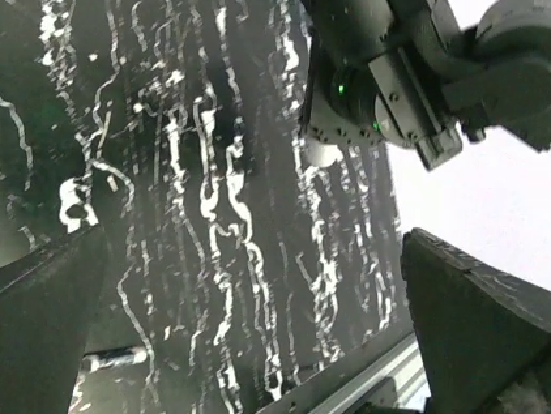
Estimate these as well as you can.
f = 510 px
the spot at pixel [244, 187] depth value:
47.2 cm.
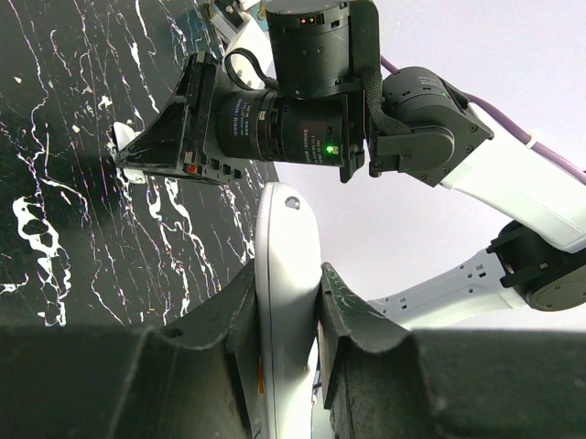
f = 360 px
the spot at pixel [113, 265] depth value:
29.1 cm.
